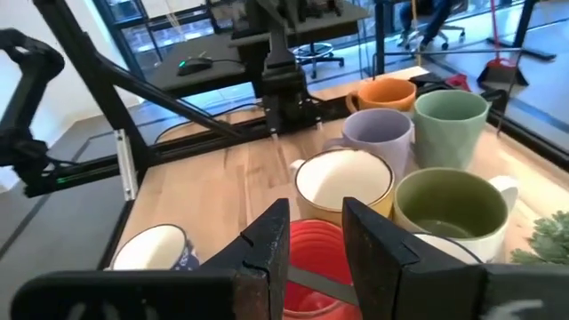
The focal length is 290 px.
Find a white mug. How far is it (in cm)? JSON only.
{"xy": [344, 172], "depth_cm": 30.4}
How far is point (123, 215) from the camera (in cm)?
55.1
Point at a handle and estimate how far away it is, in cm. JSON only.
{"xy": [504, 182], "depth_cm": 28.0}
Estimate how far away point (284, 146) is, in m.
0.638
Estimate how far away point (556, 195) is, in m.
0.404
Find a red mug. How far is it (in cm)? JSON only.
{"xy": [316, 236], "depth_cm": 25.5}
